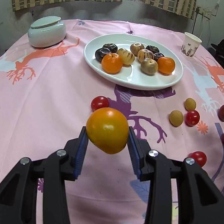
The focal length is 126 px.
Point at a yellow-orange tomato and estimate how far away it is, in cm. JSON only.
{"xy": [107, 130], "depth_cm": 9.7}
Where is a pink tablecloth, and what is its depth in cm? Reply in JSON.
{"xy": [45, 110], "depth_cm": 20.0}
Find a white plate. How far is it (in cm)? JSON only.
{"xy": [148, 85], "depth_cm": 21.0}
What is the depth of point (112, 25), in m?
0.49
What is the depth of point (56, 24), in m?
0.33
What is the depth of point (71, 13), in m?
0.84
